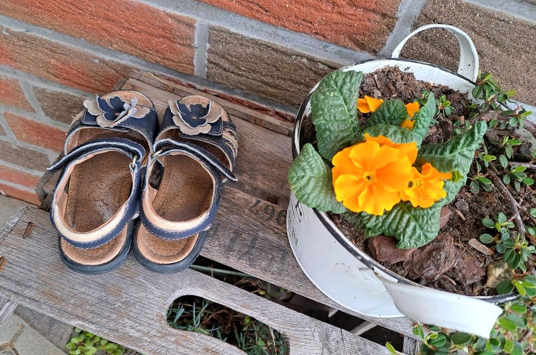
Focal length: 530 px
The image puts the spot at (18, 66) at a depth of 654 millimeters.
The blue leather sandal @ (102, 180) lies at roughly 540 millimeters from the camera.
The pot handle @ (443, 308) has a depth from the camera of 366 millimeters.
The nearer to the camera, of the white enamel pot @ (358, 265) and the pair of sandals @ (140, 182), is the white enamel pot.
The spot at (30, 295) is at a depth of 473 millimeters.
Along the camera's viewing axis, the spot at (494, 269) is 427 millimeters out.
